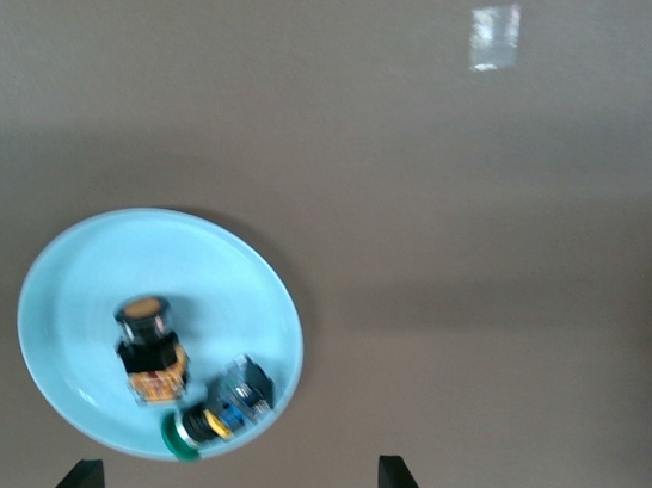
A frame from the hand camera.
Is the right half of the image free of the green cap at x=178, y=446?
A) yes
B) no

A) yes

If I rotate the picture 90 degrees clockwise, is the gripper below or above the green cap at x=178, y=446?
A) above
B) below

B) below

